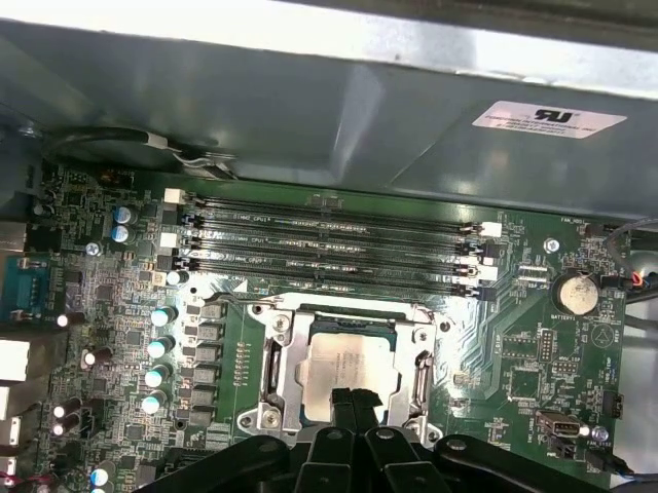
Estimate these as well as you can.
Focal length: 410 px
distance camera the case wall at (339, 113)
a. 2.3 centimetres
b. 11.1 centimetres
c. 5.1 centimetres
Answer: b
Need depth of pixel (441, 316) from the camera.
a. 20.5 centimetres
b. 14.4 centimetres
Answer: a
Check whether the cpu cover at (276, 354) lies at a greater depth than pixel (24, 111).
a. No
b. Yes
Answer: b
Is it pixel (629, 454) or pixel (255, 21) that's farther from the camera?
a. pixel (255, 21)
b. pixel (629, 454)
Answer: b
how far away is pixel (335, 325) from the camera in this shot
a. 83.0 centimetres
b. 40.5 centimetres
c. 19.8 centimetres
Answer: c
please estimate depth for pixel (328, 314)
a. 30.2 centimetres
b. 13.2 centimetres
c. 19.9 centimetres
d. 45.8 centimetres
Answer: c
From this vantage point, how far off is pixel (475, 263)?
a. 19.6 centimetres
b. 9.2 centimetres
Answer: a
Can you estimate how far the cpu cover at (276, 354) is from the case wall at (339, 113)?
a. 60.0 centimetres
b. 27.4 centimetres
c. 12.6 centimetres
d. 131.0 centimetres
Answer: c
